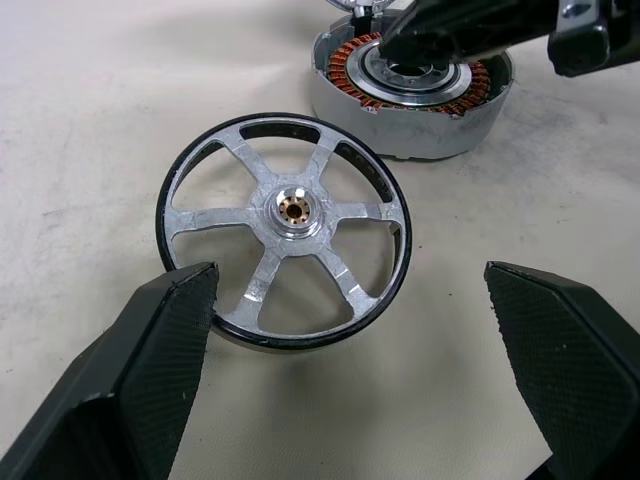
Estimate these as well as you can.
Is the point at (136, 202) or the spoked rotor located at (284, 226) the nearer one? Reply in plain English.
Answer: The closer one is the spoked rotor located at (284, 226).
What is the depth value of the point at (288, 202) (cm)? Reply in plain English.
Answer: The point at (288, 202) sits about 12.4 centimetres away.
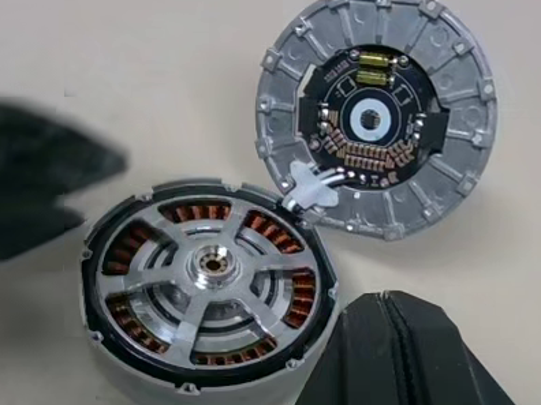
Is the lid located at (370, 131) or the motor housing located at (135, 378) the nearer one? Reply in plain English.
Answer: The closer one is the motor housing.
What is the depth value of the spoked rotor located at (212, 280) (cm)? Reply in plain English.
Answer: The spoked rotor located at (212, 280) sits about 19.4 centimetres away.
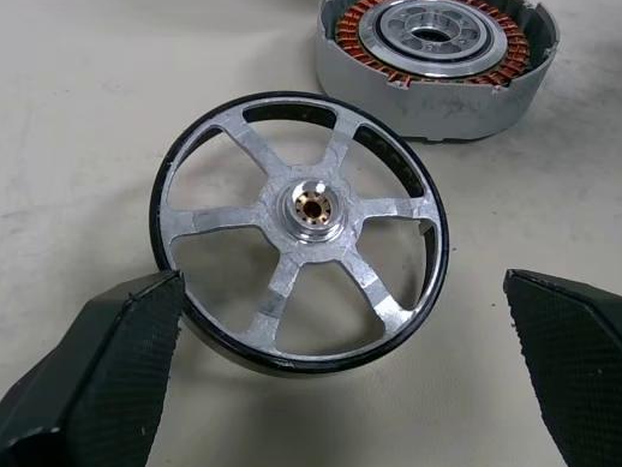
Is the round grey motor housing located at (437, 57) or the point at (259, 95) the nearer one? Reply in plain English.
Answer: The closer one is the point at (259, 95).
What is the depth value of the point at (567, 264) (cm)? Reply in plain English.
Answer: The point at (567, 264) sits about 15.1 centimetres away.
